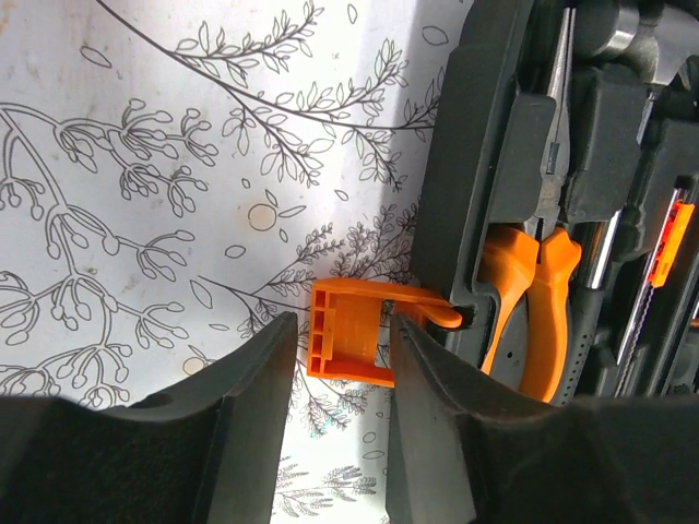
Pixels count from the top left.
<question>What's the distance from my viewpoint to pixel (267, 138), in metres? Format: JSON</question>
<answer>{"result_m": 0.126}</answer>
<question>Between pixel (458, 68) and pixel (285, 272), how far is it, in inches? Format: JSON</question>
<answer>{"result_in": 3.2}</answer>
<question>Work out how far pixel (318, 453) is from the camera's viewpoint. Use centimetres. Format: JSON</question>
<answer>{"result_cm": 17.5}</answer>
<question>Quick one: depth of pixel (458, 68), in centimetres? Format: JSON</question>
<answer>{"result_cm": 12.3}</answer>
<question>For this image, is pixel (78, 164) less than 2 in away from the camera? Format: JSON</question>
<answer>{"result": false}</answer>
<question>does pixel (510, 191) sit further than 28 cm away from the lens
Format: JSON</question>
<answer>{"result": false}</answer>
